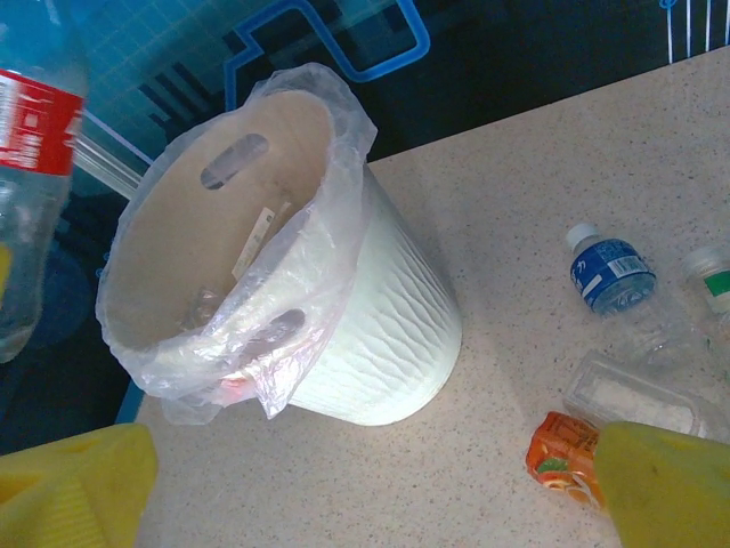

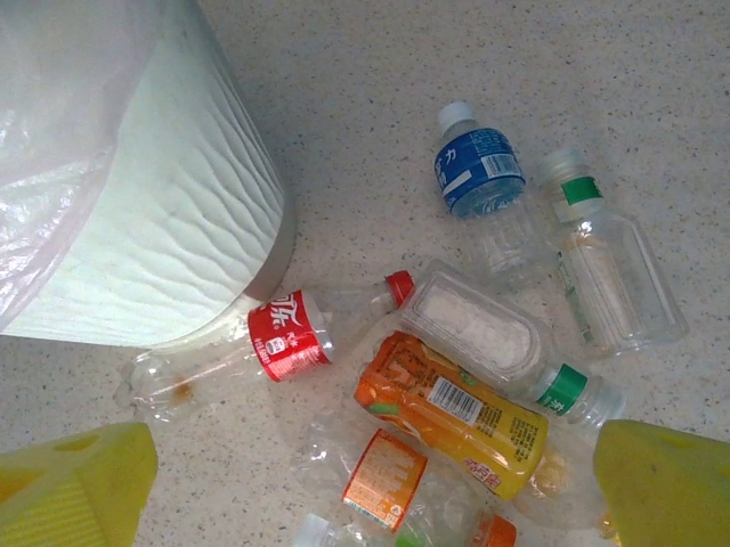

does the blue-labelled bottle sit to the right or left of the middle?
Right

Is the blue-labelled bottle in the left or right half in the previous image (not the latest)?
Right

